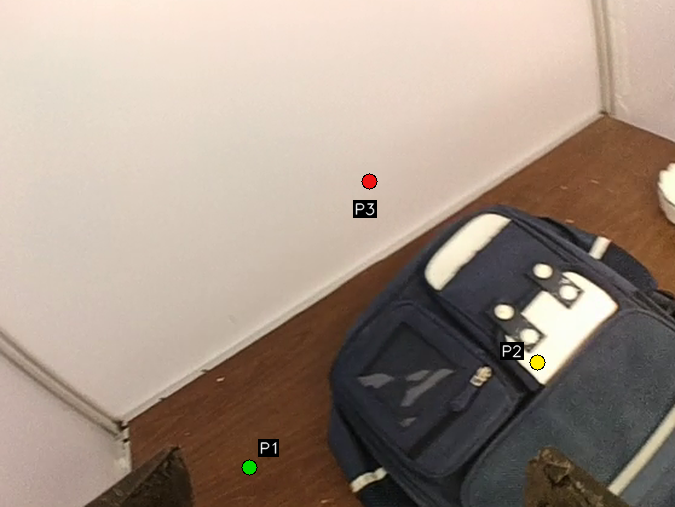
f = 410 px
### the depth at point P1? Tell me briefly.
Relative to the camera, point P1 sits at a depth of 46.1 cm.

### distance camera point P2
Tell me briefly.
The depth of point P2 is 31.7 cm.

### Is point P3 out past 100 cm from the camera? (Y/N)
N.

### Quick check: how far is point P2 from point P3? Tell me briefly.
Measured point to point, point P2 and point P3 are 37.8 cm apart.

